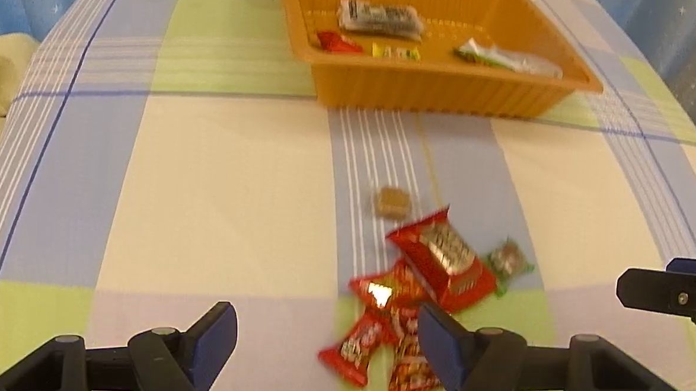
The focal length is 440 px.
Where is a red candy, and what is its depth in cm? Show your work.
Position in the image: (453, 271)
Endpoints: (421, 276), (467, 244)
Size in pixels = √((467 − 421)² + (276 − 244)²) = 56 px
True size ≈ 3.4 cm
Distance = focal length × true size ÷ size in pixels = 440 × 3.4 ÷ 56 = 26.7 cm
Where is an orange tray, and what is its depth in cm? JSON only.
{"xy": [459, 3], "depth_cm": 45.3}
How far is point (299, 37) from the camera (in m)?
0.289
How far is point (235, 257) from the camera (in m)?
0.266
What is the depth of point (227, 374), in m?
0.223
